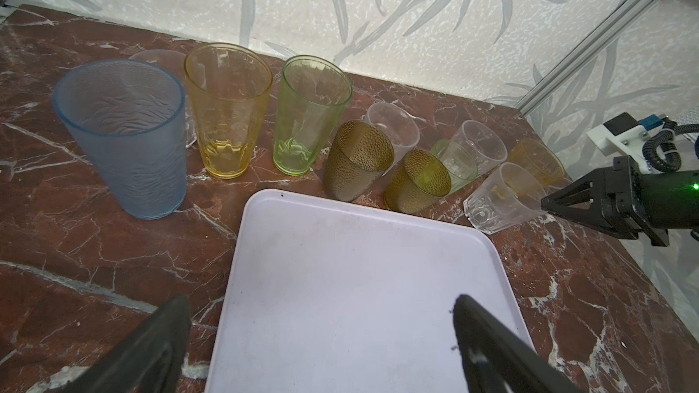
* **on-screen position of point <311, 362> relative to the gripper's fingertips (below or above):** Below.
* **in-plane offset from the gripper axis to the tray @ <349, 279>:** 32 millimeters to the right; 175 millimeters down.
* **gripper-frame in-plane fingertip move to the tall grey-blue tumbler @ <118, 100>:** 188 millimeters to the left; 26 millimeters up.
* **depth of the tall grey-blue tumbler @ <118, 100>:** 241 millimeters.
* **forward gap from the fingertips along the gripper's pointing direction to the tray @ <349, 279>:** 162 millimeters.
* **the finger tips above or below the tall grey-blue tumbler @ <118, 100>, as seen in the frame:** Below.
